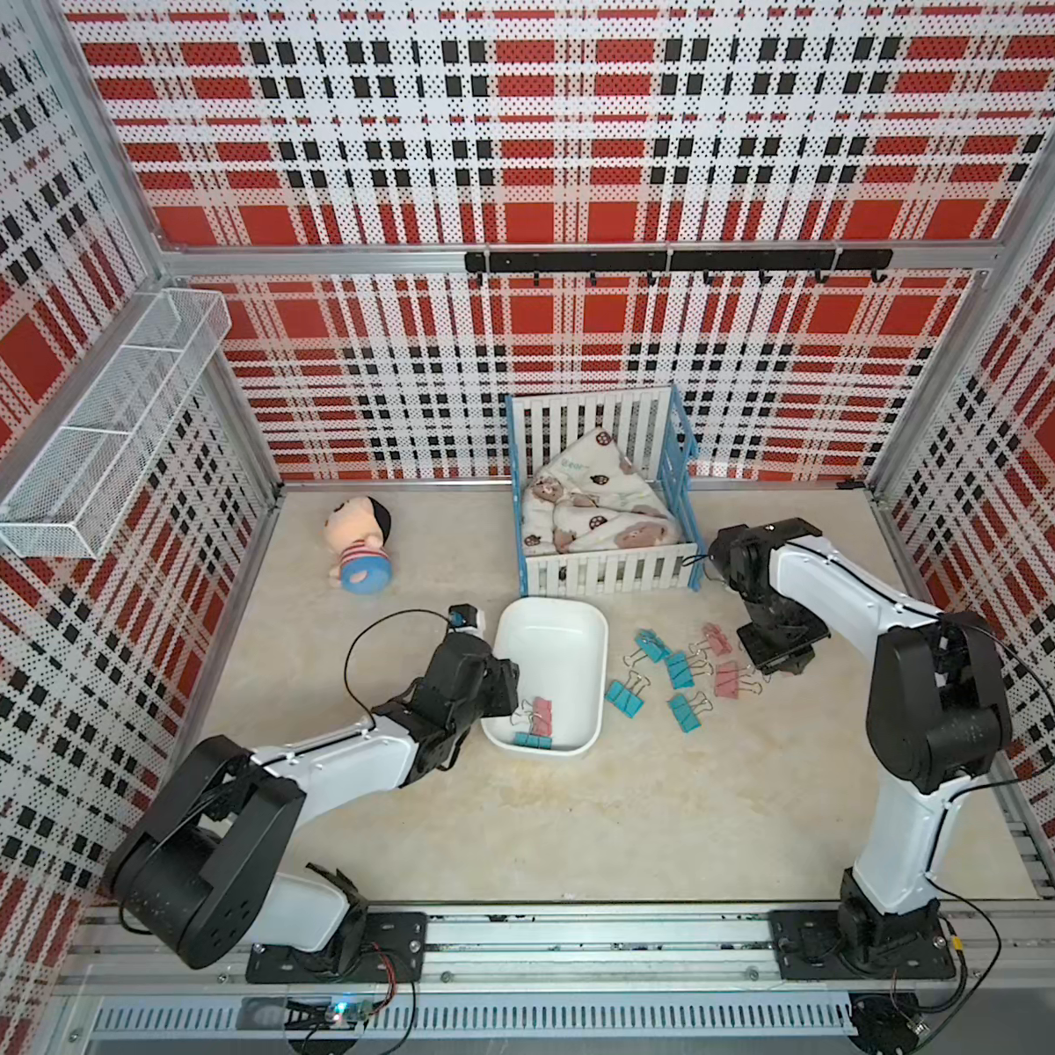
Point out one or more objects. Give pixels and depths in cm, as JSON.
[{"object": "printed white blanket", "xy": [590, 498], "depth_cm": 118.5}, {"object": "black hook rail", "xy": [824, 265], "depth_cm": 89.9}, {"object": "white wire mesh shelf", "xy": [68, 503], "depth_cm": 69.6}, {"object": "aluminium base rail", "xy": [498, 975], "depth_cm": 74.2}, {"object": "blue white toy crib", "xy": [606, 501], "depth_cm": 117.5}]
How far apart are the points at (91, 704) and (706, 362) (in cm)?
101.7
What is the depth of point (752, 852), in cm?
82.3
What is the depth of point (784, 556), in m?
0.67
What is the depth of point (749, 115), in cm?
79.6
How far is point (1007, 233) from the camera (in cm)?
88.3
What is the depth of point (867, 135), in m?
0.81
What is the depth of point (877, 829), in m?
0.62
